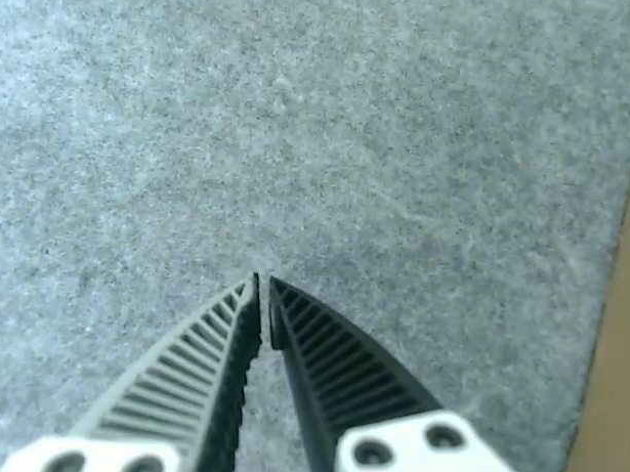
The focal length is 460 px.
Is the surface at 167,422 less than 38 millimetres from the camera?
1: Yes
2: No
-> 2: No
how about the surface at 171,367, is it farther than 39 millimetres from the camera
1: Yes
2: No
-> 1: Yes
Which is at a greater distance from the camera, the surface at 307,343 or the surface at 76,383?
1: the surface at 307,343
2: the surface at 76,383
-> 2: the surface at 76,383
